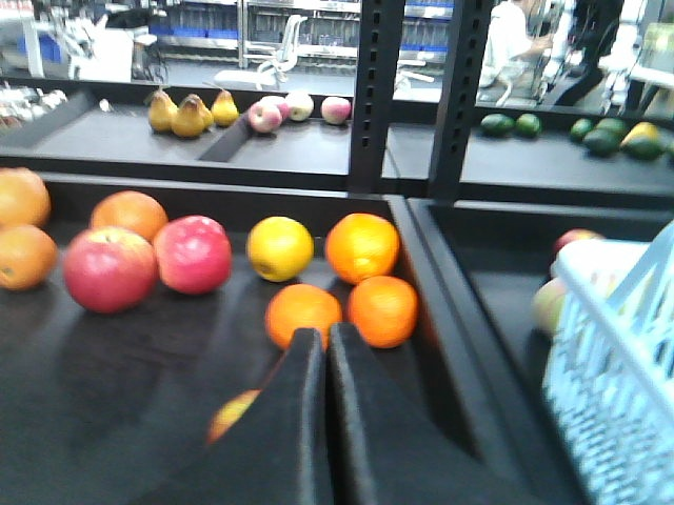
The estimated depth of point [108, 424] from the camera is 44.4 centimetres.
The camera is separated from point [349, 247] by 65.0 centimetres.
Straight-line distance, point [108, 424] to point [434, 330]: 29.9 centimetres.
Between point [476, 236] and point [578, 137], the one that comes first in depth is point [476, 236].
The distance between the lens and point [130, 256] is 56.7 centimetres.
